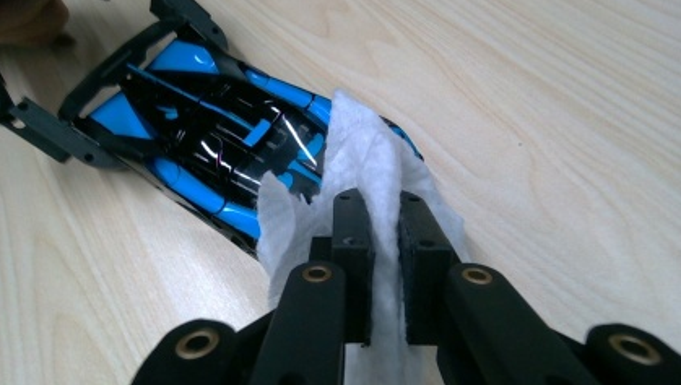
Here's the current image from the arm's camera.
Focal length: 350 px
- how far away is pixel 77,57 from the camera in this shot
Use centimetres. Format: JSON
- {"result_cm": 20.8}
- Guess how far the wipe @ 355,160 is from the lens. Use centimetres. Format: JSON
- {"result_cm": 9.3}
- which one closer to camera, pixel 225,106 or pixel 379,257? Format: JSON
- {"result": "pixel 379,257"}
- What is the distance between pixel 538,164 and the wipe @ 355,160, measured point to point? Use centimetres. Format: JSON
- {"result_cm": 9.0}
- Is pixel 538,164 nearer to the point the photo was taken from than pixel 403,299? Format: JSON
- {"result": false}
